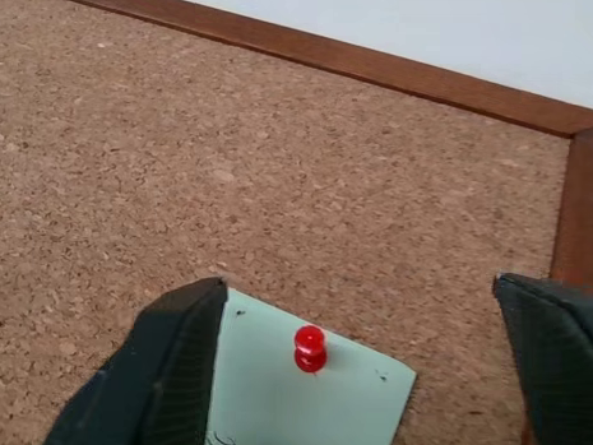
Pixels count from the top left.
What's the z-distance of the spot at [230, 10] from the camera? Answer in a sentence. The distance from the camera to the spot at [230, 10] is 8.3 inches.
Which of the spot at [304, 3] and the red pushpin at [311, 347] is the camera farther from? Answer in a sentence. Comparing the red pushpin at [311, 347] and the spot at [304, 3], the more distant object is the spot at [304, 3].
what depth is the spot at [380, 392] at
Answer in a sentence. In camera coordinates, the spot at [380, 392] has a depth of 4.2 inches.
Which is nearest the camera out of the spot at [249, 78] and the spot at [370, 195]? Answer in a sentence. Of the spot at [249, 78] and the spot at [370, 195], the lower depth value goes to the spot at [370, 195].
